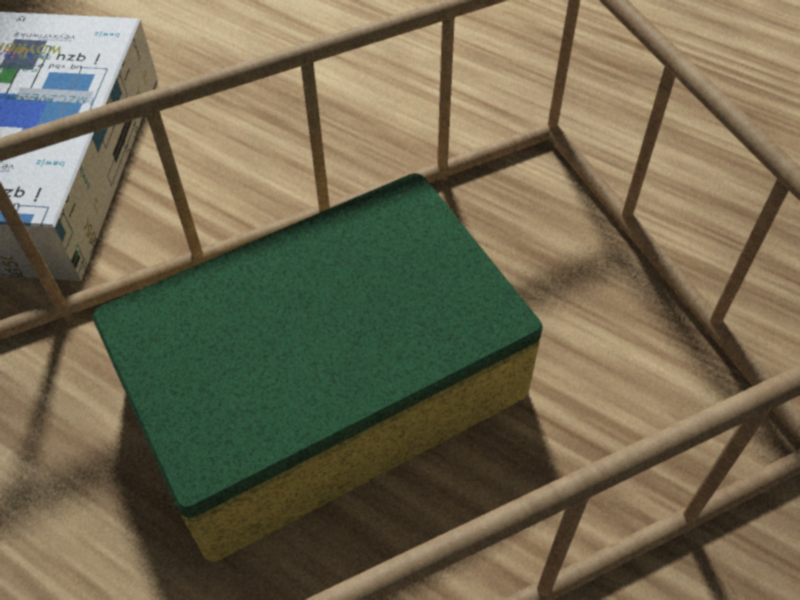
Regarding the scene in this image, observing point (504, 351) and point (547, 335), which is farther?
point (547, 335)

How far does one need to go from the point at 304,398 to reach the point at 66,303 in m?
0.107

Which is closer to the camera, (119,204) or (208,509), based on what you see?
(208,509)

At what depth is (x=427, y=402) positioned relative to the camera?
24.5 cm

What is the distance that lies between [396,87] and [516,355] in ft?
0.517

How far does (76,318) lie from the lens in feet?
0.988

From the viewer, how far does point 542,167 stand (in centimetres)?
34.0

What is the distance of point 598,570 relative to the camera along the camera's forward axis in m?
0.243

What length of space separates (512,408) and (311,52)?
125 millimetres

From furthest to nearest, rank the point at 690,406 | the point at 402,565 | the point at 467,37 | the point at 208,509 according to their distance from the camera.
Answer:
the point at 467,37, the point at 690,406, the point at 208,509, the point at 402,565

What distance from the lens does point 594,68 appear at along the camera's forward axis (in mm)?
373

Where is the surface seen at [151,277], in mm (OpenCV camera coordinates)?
(-85, -8, 304)

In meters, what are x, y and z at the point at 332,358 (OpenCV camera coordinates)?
(-0.019, 0.016, 0.245)

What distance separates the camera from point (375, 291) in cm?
25.8

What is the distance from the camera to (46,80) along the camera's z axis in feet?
1.071

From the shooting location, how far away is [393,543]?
254 mm

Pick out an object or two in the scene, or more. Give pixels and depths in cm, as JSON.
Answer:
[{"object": "sponge", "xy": [317, 359], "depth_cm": 24.5}]

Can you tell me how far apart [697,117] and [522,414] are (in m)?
0.155
